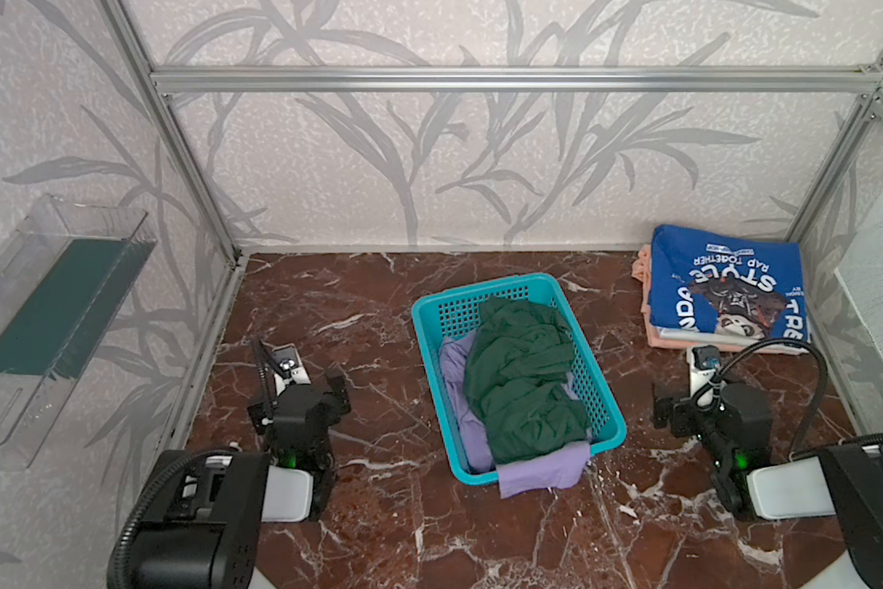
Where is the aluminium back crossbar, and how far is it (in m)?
(816, 80), 0.961 m
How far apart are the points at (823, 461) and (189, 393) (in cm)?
99.9
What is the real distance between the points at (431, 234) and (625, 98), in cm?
48.0
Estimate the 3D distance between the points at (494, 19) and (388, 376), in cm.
61.7
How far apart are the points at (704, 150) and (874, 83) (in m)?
0.279
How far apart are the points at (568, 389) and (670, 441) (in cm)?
18.6
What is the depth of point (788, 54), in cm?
96.6
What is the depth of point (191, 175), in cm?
109.0
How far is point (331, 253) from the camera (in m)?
1.241
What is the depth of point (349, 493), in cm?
90.9
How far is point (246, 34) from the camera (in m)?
0.932
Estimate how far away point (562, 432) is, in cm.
87.6
